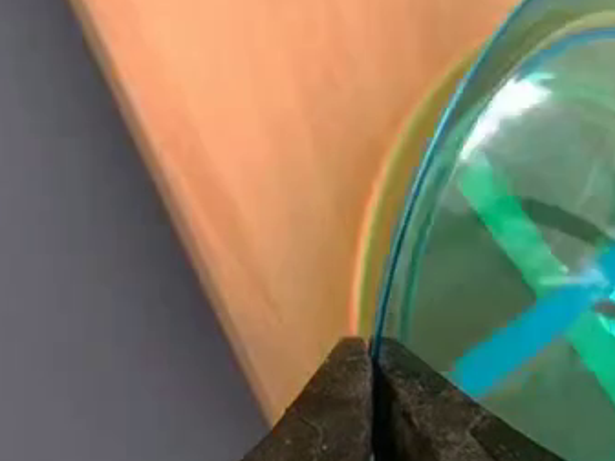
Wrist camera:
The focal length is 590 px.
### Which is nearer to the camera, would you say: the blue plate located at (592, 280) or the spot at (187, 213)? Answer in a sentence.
Between the spot at (187, 213) and the blue plate located at (592, 280), the nearer to the camera turns out to be the spot at (187, 213).

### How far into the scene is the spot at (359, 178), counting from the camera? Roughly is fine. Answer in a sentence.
The image puts the spot at (359, 178) at a depth of 136 mm.

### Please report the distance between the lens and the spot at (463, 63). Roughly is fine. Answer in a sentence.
Looking through the camera, the spot at (463, 63) is about 149 mm away.

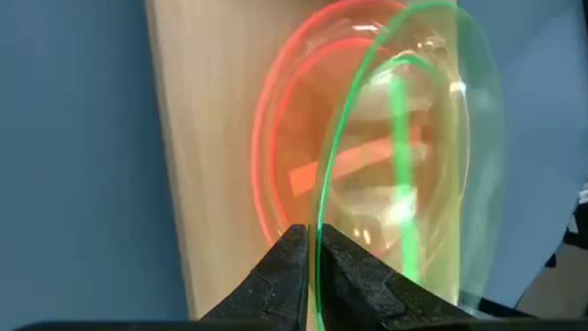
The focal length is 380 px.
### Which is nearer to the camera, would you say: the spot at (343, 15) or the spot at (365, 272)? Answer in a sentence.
Between the spot at (365, 272) and the spot at (343, 15), the nearer to the camera turns out to be the spot at (365, 272).

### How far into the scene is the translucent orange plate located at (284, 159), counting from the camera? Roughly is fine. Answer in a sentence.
The image puts the translucent orange plate located at (284, 159) at a depth of 181 mm.

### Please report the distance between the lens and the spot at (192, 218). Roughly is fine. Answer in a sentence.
Looking through the camera, the spot at (192, 218) is about 157 mm away.

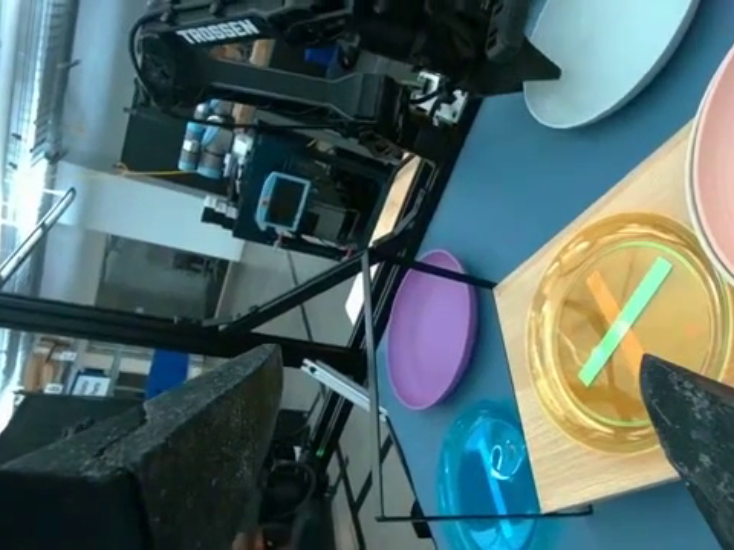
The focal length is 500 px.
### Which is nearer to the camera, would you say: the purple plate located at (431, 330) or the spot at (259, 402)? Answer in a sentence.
Between the spot at (259, 402) and the purple plate located at (431, 330), the nearer to the camera turns out to be the spot at (259, 402).

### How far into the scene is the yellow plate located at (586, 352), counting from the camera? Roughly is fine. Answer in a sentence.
The image puts the yellow plate located at (586, 352) at a depth of 343 mm.

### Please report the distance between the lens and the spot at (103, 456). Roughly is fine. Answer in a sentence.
Looking through the camera, the spot at (103, 456) is about 63 mm away.

